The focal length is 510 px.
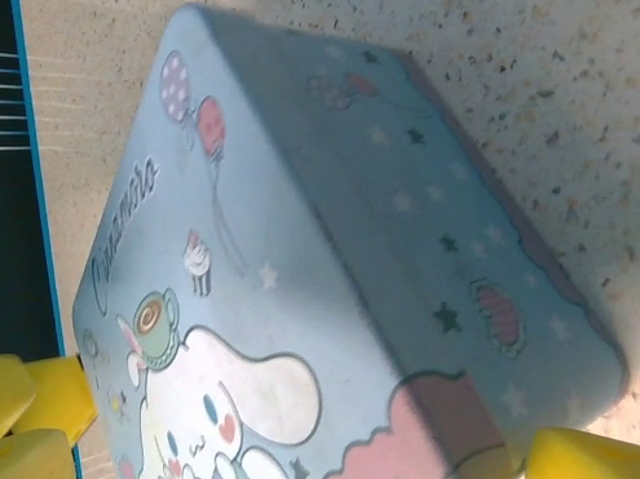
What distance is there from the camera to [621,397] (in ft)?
0.40

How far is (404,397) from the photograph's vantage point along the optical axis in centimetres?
8.1

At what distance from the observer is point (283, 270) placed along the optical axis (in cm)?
9.9

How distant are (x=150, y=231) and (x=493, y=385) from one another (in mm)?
96

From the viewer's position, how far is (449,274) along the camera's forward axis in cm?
10.5

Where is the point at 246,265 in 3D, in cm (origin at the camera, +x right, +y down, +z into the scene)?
(-1.6, 0.6, 10.7)

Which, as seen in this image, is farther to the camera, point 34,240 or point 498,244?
point 34,240

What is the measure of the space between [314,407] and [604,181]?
8.8cm

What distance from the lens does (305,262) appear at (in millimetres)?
94

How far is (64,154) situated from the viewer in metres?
0.47

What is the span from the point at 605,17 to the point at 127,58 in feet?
0.97

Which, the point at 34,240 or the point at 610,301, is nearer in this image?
the point at 610,301

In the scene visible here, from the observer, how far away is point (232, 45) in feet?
0.37

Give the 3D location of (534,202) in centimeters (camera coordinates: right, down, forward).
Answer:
(5.7, -1.0, 13.9)

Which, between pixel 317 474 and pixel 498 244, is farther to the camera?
pixel 498 244

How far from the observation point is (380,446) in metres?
0.08

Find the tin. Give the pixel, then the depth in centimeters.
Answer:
(301,338), 9.6 centimeters

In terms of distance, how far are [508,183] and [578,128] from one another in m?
0.02
